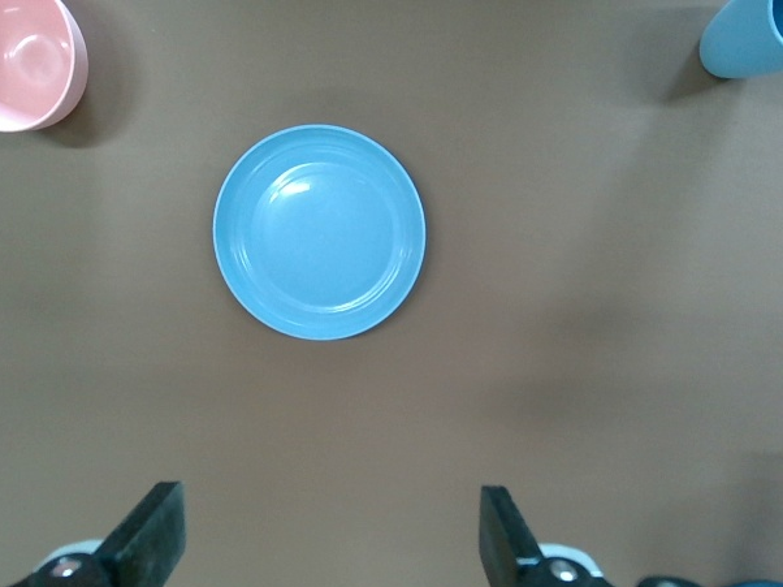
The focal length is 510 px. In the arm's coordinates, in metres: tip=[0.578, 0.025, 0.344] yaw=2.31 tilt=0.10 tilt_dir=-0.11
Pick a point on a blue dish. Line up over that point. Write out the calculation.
Blue dish: pixel (321, 233)
Spot straight below the gripper: (380, 315)
Error right in the image ≈ -0.057 m
Error up in the image ≈ 0.079 m
Image right, in the arm's axes = (cos(yaw), sin(yaw)) = (cos(2.31), sin(2.31)) = (-0.674, 0.739)
Image up, in the arm's axes = (-sin(yaw), cos(yaw)) = (-0.739, -0.674)
Move = error right × image right + error up × image up = -0.057 × (-0.674, 0.739) + 0.079 × (-0.739, -0.674) = (-0.020, -0.095) m
Target = tip + move = (0.578, 0.025) + (-0.020, -0.095) = (0.558, -0.070) m
Distance to move = √((-0.020)² + (-0.095)²) = 0.097 m
Lined up before the move (within 0.02 m)? 0.097 ≥ 0.02, so no
